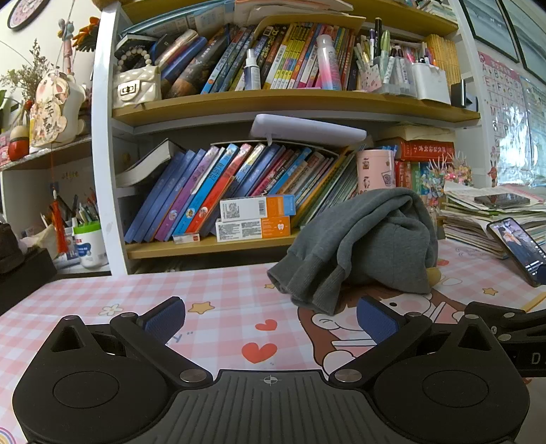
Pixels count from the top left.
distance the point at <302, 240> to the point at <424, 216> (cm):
19.3
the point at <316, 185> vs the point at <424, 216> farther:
point at <316, 185>
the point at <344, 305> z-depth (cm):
30.7
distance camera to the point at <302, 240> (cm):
38.3
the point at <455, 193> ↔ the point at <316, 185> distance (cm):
34.3
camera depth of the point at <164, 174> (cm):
53.6
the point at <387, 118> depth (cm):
60.1
